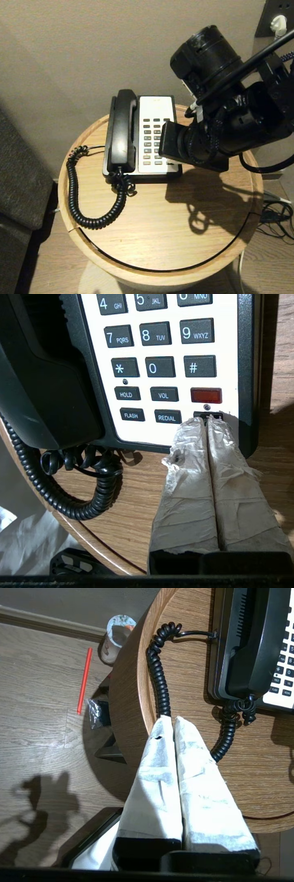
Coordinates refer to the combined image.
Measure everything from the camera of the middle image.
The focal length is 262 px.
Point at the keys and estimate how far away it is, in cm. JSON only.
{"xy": [160, 367], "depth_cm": 12.0}
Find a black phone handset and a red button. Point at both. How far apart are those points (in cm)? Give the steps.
Black phone handset: at (22, 367), depth ~ 11.9 cm
Red button: at (206, 395), depth ~ 11.9 cm
Difference across the image ~ 8.6 cm
Depth difference = 11.9 - 11.9 = 0.0 cm
Total distance = sqrt(difference across the image**2 + depth difference**2) = sqrt(8.6**2 + 0.0**2) = 8.6 cm
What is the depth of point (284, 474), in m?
0.155
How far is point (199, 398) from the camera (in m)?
0.121
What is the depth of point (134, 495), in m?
0.213
